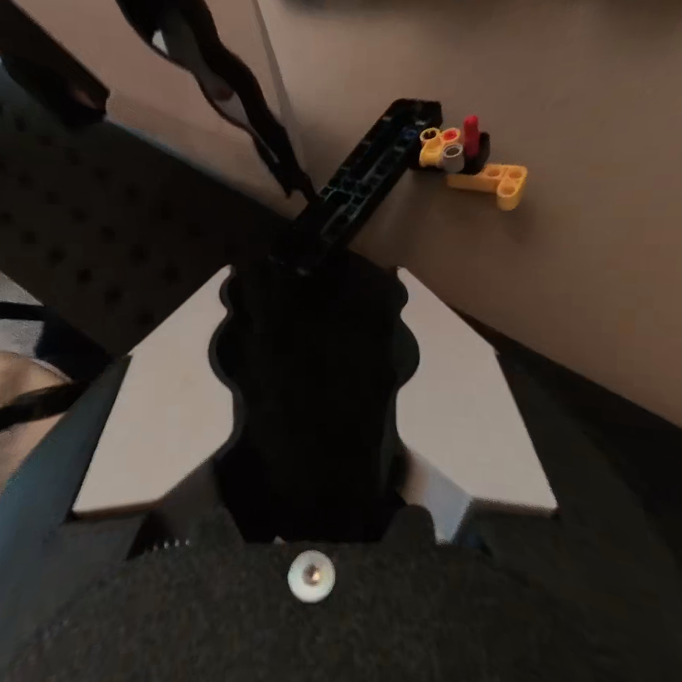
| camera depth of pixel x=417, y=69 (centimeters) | 16.8 |
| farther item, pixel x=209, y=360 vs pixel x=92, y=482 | pixel x=209, y=360 |
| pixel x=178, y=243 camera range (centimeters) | 16.8 |
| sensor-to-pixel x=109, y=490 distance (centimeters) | 6.4 |
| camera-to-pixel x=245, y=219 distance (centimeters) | 16.4 |
